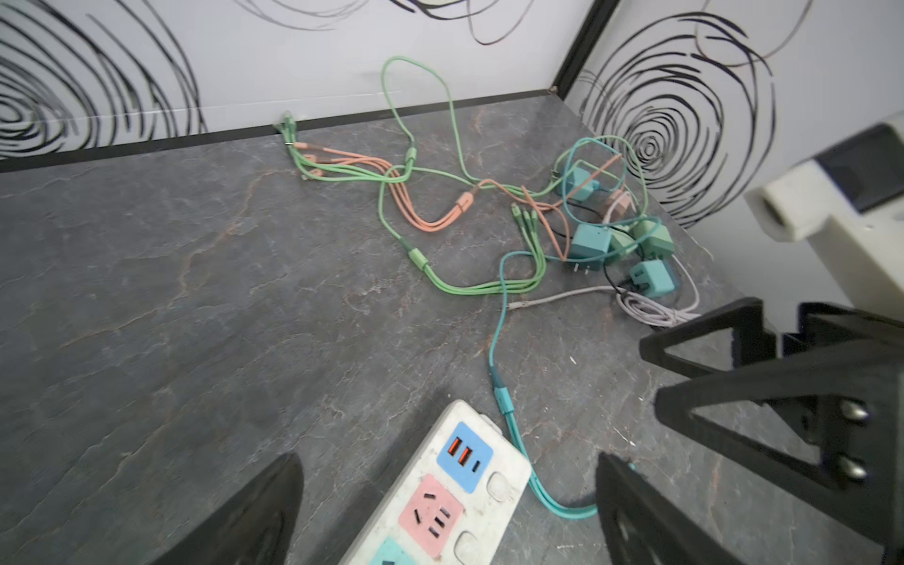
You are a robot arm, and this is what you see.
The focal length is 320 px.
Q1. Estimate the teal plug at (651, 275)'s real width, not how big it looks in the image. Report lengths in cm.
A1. Approximately 4.5 cm

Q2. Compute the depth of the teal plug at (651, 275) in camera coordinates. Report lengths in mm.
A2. Approximately 393 mm

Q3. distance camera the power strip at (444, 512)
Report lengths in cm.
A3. Approximately 21.7 cm

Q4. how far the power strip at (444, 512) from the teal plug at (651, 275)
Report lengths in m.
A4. Approximately 0.348 m

